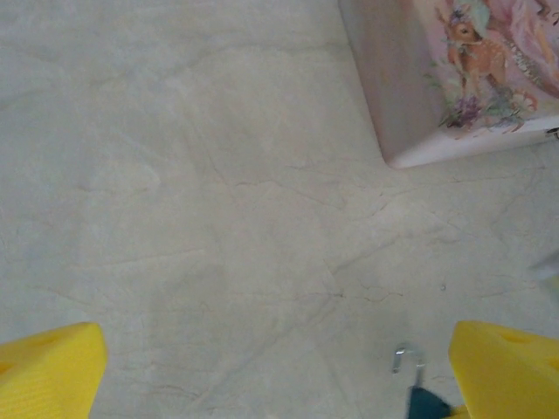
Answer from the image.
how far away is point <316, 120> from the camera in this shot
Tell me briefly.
Point <316, 120> appears at a camera distance of 284mm.
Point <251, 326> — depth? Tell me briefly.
The camera sees point <251, 326> at a depth of 243mm.
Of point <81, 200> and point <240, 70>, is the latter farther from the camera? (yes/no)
yes
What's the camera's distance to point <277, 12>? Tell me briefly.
The z-distance from the camera to point <277, 12> is 297mm.
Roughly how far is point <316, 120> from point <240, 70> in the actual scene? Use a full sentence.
A straight line from point <316, 120> to point <240, 70> would be 74mm long.
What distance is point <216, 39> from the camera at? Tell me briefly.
Point <216, 39> has a depth from the camera of 281mm.
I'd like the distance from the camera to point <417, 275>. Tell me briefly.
The camera's distance to point <417, 275> comes out to 275mm.
